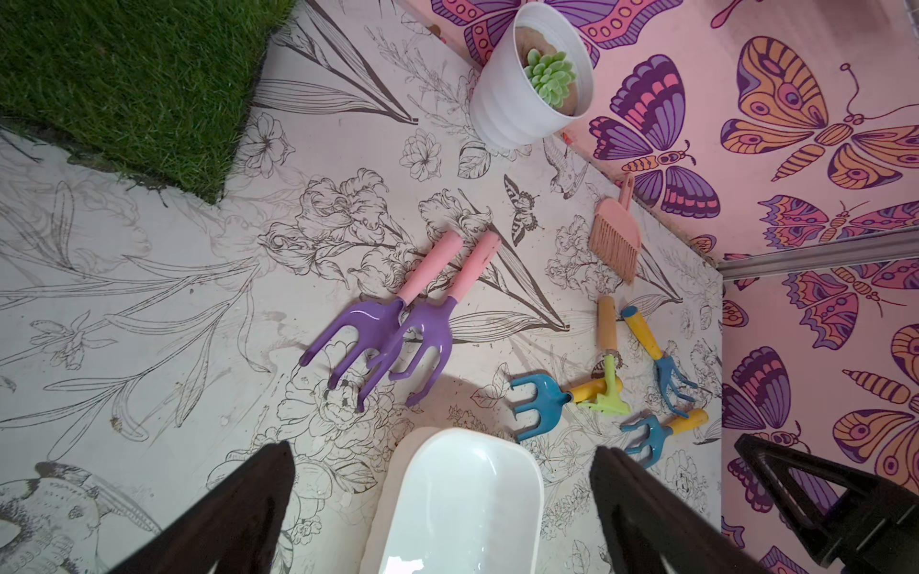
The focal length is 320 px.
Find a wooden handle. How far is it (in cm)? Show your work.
Position in the image: (608, 343)
Edge pixels: (607, 295), (607, 350)
Size in the image = 350 - 295 = 55 px
Real size ≈ 7.9 cm
Depth = focal length × real size / size in the image = 320 × 7.9 / 55 = 46.0 cm
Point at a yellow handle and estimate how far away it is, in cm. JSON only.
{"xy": [681, 425], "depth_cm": 54.0}
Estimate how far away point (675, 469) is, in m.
0.54
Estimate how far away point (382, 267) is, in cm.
35.3
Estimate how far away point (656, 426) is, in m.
0.51
